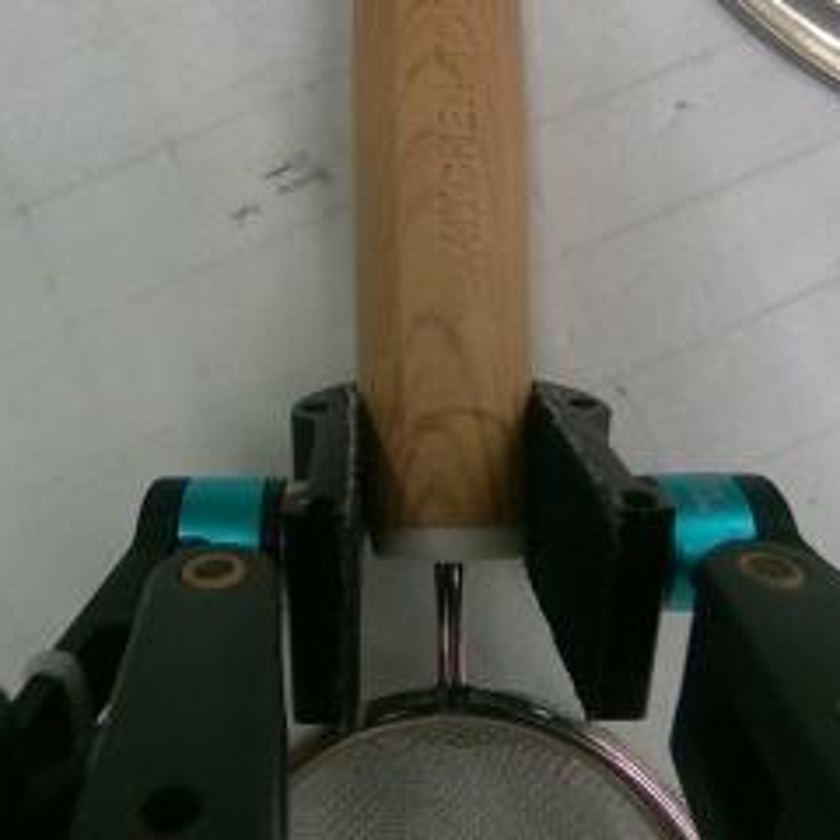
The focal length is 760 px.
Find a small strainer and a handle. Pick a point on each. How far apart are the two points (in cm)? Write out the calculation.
Small strainer: pixel (463, 761), depth ≈ 9.2 cm
Handle: pixel (439, 50), depth ≈ 8.8 cm
Difference across the image ≈ 8.4 cm
Depth difference = 9.2 - 8.8 = 0.4 cm
Straight-line distance = sqrt(difference across the image^2 + depth difference^2) = sqrt(8.4^2 + 0.4^2) = 8.4 cm
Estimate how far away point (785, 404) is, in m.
0.111
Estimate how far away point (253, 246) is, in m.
0.113
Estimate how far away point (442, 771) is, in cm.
9.3
